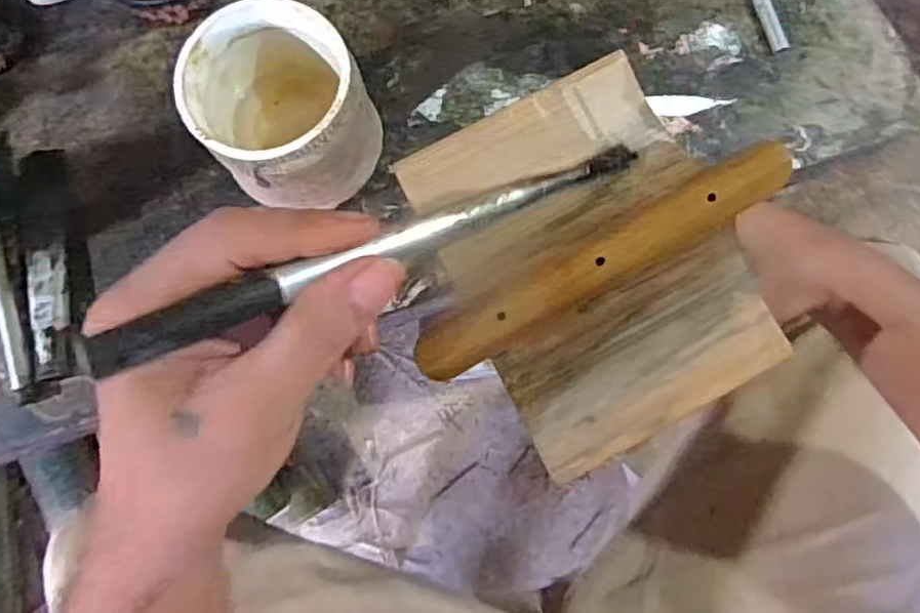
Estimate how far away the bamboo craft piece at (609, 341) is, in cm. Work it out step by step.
Edge pixels: (513, 102), (675, 424)
True span across the view: about 14.7 cm
Span in pixels = sqrt((675 - 513)^2 + (424 - 102)^2) = 360 px
Focal length: about 690 px
Distance = focal length * true span / span in pixels = 690 * 14.7 / 360 = 28.2 cm
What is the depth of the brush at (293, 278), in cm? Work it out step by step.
Edge pixels: (83, 362), (630, 149)
True span across the view: about 20.8 cm
Span in pixels = sqrt((630 - 83)^2 + (362 - 149)^2) = 587 px
Distance = focal length * true span / span in pixels = 690 * 20.8 / 587 = 24.4 cm
